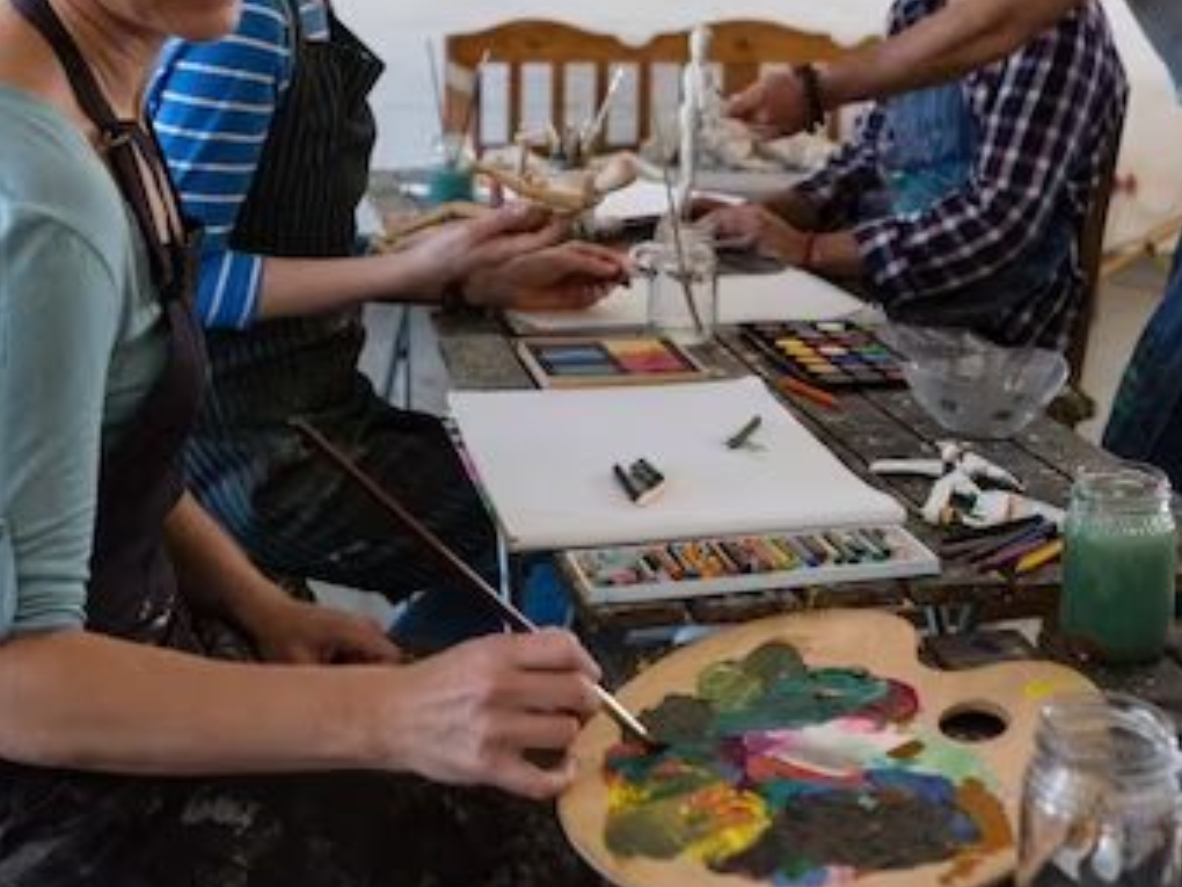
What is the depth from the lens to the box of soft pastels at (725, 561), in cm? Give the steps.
Opposite edges: (574, 580), (930, 549)
Actual size across the line of sight ≈ 24.2 cm
Size in pixels = √((930 - 574)² + (580 - 549)²) = 357 px
Focal length ≈ 1640 px
Depth = focal length × actual size / size in pixels = 1640 × 24.2 / 357 = 111.2 cm
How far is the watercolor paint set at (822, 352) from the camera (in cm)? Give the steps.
Opposite edges: (738, 330), (906, 382)
Actual size across the line of sight ≈ 17.8 cm
Size in pixels = √((906 - 738)² + (382 - 330)²) = 176 px
Depth = focal length × actual size / size in pixels = 1640 × 17.8 / 176 = 165.9 cm
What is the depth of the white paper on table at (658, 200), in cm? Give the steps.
Opposite edges: (600, 200), (743, 200)
Actual size across the line of sight ≈ 22.1 cm
Size in pixels = 743 - 600 = 143 px
Depth = focal length × actual size / size in pixels = 1640 × 22.1 / 143 = 253.5 cm
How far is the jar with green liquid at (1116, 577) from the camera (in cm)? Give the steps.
Opposite edges: (1126, 465), (1113, 665)
Actual size across the line of sight ≈ 12.3 cm
Size in pixels = √((1126 - 1113)² + (665 - 465)²) = 200 px
Depth = focal length × actual size / size in pixels = 1640 × 12.3 / 200 = 100.9 cm
